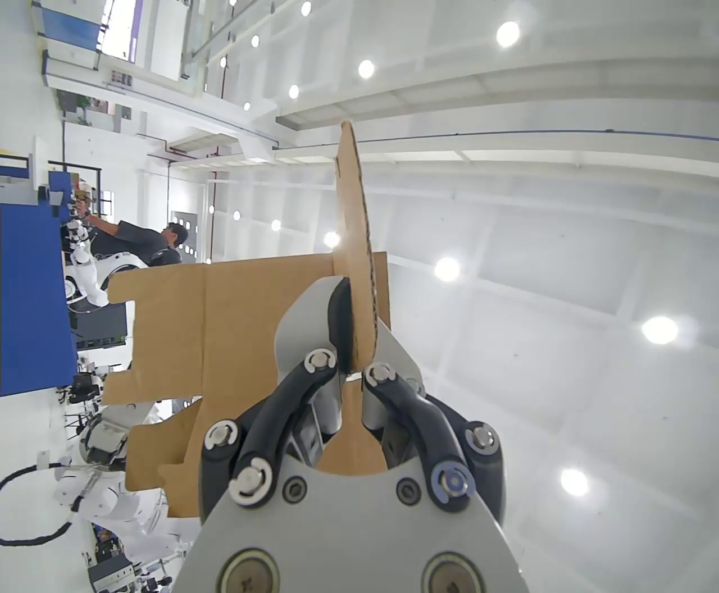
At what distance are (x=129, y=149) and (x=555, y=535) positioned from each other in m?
11.666

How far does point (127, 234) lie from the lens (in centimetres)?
197.3

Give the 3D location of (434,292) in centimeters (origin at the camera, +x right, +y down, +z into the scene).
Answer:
(164.4, -21.8, 522.5)

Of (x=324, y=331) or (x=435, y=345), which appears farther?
(x=435, y=345)

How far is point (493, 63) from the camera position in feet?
11.181

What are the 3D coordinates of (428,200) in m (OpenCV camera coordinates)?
(1.579, -2.066, 5.335)

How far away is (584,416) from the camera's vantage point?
3839 millimetres

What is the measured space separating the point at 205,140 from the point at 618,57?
8.287 metres

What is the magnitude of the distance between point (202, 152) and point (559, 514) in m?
11.383

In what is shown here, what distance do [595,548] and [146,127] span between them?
1231.6cm

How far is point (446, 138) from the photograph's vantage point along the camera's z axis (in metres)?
4.457

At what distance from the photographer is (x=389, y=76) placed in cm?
424.6

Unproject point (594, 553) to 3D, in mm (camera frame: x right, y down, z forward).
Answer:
(3775, 3855, 3591)

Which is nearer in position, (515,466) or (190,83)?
(515,466)

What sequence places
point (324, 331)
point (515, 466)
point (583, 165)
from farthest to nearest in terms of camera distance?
point (515, 466)
point (583, 165)
point (324, 331)

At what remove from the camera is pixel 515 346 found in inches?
173.63

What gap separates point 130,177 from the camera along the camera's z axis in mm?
6336

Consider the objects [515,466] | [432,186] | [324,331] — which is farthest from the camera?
[432,186]

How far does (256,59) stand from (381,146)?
3.677 metres

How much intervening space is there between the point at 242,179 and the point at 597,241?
829.6cm

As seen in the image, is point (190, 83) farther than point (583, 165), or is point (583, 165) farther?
point (190, 83)

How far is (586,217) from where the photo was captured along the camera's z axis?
3774 mm

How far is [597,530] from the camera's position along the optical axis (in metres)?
3.606
